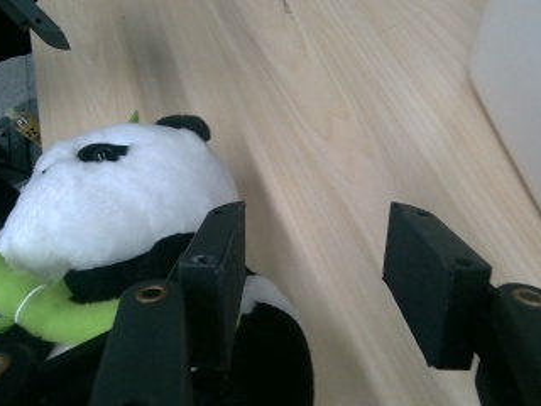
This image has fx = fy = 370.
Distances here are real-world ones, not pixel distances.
The vector from the spot at pixel column 514, row 56 to the spot at pixel column 73, row 259 has a length of 25 cm.
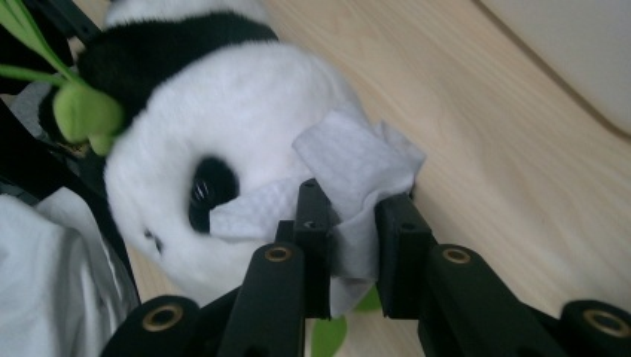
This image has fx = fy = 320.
The vector from the spot at pixel column 444, row 146 to the spot at pixel column 371, row 43 has a length of 11 cm.
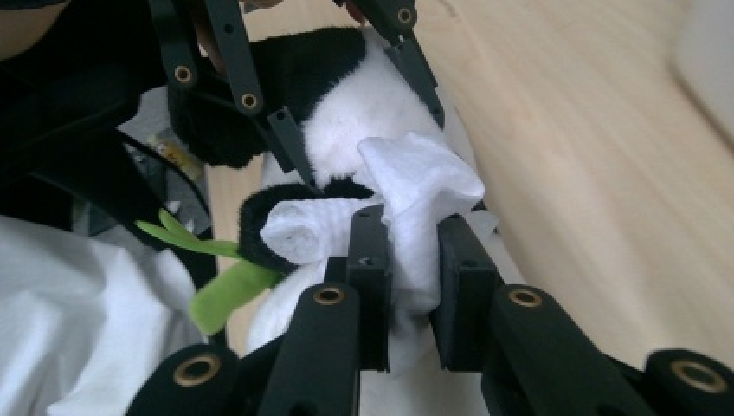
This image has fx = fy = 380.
The vector from the spot at pixel column 220, row 63 to the spot at pixel column 516, row 73 has a length of 24 cm.
